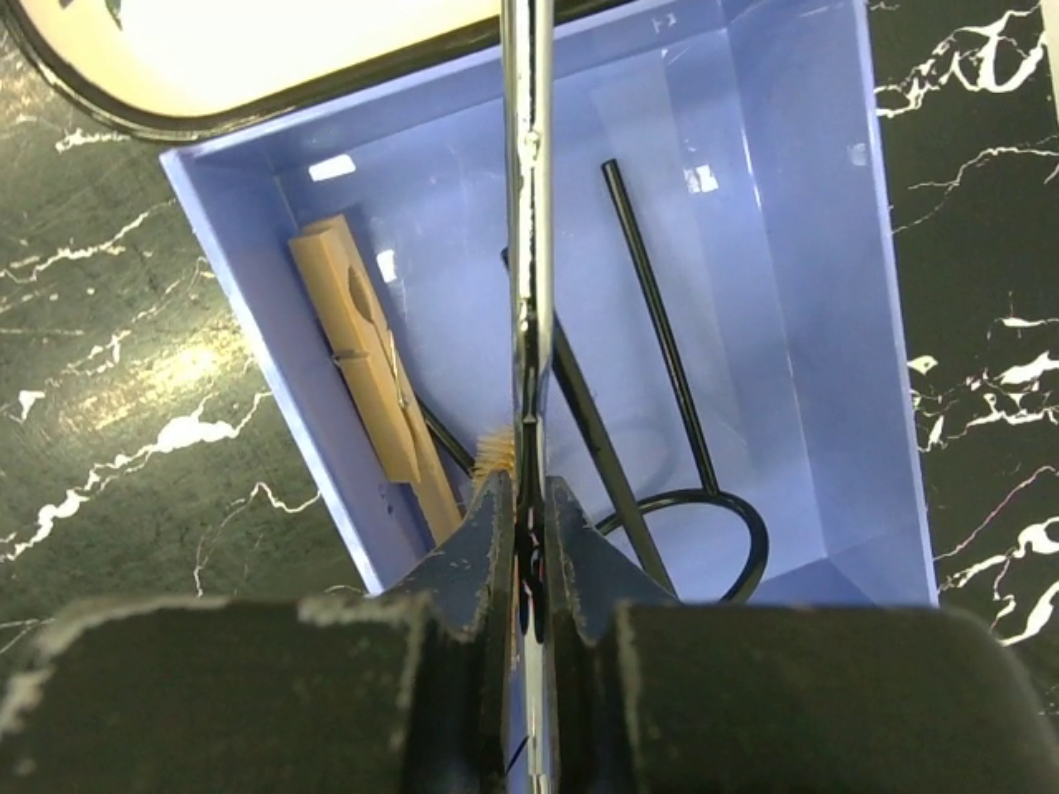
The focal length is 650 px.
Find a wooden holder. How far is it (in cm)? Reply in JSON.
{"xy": [373, 373], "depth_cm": 20.9}
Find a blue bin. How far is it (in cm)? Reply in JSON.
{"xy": [778, 248], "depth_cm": 23.2}
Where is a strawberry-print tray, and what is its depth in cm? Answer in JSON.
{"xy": [298, 42], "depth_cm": 19.3}
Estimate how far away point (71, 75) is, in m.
0.18
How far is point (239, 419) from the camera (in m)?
0.23
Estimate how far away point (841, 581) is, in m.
0.27
